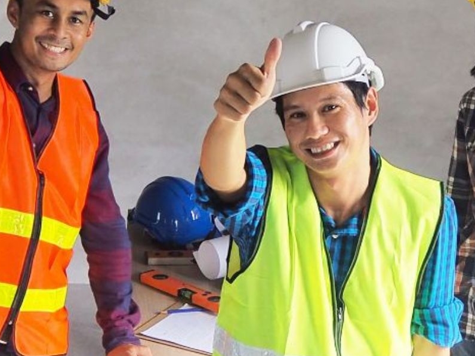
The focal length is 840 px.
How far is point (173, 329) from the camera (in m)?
2.449
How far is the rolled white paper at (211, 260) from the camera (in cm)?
281.8
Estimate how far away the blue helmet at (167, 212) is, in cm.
308.2
